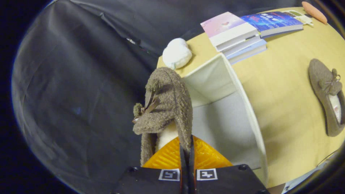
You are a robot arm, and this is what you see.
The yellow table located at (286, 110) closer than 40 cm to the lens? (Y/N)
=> Y.
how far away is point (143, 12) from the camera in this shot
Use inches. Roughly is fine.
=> 22 in.
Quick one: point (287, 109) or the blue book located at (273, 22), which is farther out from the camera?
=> The blue book located at (273, 22).
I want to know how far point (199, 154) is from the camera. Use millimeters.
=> 99 mm.
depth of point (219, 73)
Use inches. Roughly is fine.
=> 9 in.
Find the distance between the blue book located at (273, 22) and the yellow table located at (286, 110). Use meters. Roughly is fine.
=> 0.38 m.
